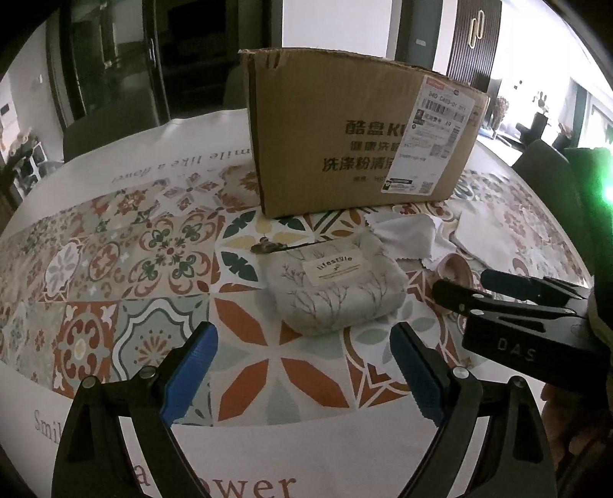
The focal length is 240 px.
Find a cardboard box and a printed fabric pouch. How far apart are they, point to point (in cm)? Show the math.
Cardboard box: pixel (330, 116), depth ~ 14.8 cm
Printed fabric pouch: pixel (337, 284), depth ~ 15.6 cm
Gap in the image plane ~ 12.1 cm
Depth gap = 15.6 - 14.8 = 0.8 cm
Distance = sqrt(gap in the image plane**2 + depth gap**2) = sqrt(12.1**2 + 0.8**2) = 12.1 cm
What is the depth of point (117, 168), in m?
0.314
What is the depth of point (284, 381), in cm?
13.7
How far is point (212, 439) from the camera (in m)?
0.108
